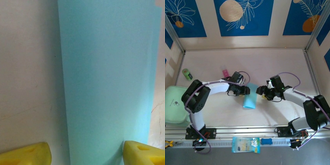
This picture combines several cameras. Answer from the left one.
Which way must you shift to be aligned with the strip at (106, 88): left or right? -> Right.
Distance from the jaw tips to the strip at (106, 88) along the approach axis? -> 22 millimetres.
